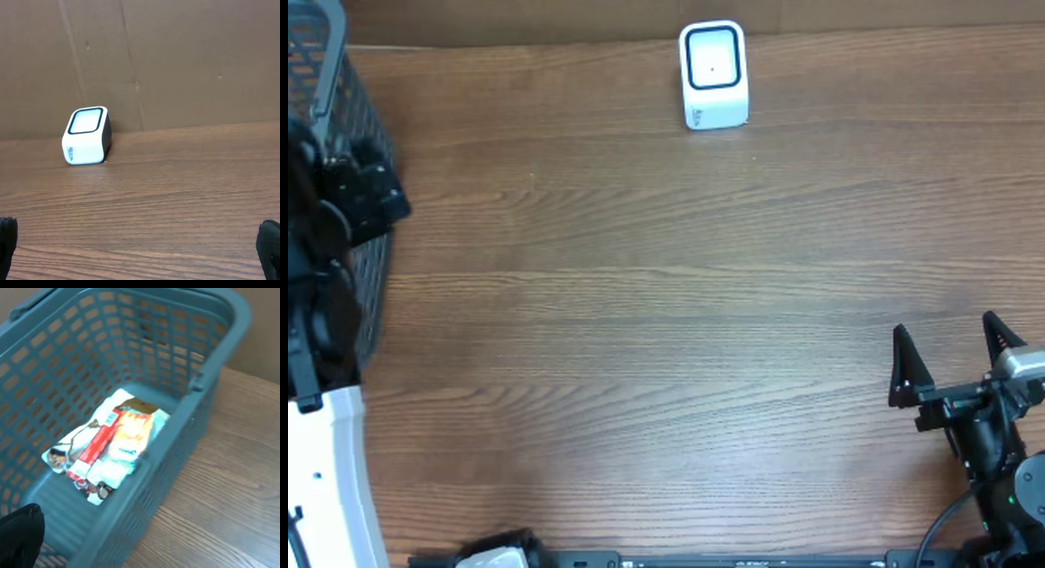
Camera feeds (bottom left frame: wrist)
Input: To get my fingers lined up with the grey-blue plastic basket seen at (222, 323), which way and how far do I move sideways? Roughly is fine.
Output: 7 centimeters right
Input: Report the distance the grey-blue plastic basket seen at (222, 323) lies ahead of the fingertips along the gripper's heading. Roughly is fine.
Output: 30 centimeters
